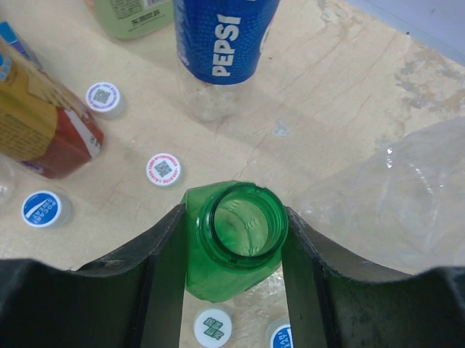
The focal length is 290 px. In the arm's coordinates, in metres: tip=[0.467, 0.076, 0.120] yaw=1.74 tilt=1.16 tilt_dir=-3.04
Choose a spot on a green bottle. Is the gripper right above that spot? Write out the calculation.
Green bottle: at (236, 220)
Spot straight below the gripper: (235, 212)
Error right in the picture ≈ -0.002 m
Error up in the picture ≈ -0.007 m
Picture right, in the arm's axes = (cos(yaw), sin(yaw)) = (cos(1.74), sin(1.74)) = (-0.168, 0.986)
Picture up, in the arm's axes = (-sin(yaw), cos(yaw)) = (-0.986, -0.168)
Move = error right × picture right + error up × picture up = -0.002 × (-0.168, 0.986) + (-0.007) × (-0.986, -0.168) = (0.007, -0.001) m
Target = tip + move = (0.467, 0.076) + (0.007, -0.001) = (0.474, 0.075) m
Length of the move = √(0.007² + (-0.001)²) = 0.007 m
Lined up (within 0.02 m)? 0.007 < 0.02, so yes
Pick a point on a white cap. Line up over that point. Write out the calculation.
White cap: at (212, 324)
Spot straight below the gripper: (235, 212)
Error right in the picture ≈ -0.006 m
Error up in the picture ≈ -0.072 m
Picture right, in the arm's axes = (cos(yaw), sin(yaw)) = (cos(1.74), sin(1.74)) = (-0.168, 0.986)
Picture up, in the arm's axes = (-sin(yaw), cos(yaw)) = (-0.986, -0.168)
Move = error right × picture right + error up × picture up = -0.006 × (-0.168, 0.986) + (-0.072) × (-0.986, -0.168) = (0.072, 0.006) m
Target = tip + move = (0.467, 0.076) + (0.072, 0.006) = (0.539, 0.082) m
Length of the move = √(0.072² + 0.006²) = 0.072 m
Already lined up (within 0.02 m)? 0.072 ≥ 0.02, so no
